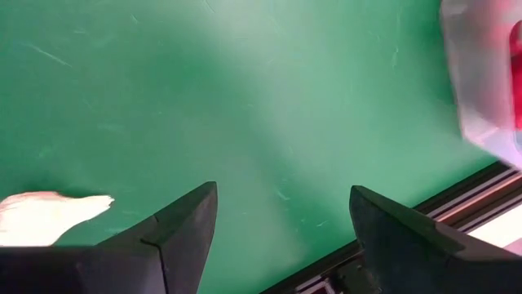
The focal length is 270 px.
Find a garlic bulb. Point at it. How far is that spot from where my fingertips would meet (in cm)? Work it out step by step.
Where the fingertips would meet: at (286, 193), depth ≈ 10.9 cm
Garlic bulb: at (38, 213), depth ≈ 18.6 cm
Forward = object depth − fingertip depth = 18.6 − 10.9 = 7.7 cm
Right of the fingertips ≈ -16.8 cm
Down from the fingertips ≈ 2.8 cm
Straight-line distance = √(forward² + right² + down²) = √(7.7² + (-16.8)² + 2.8²) = 18.7 cm
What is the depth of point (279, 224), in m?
0.283
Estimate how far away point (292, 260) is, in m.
0.309
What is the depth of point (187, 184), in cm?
23.8
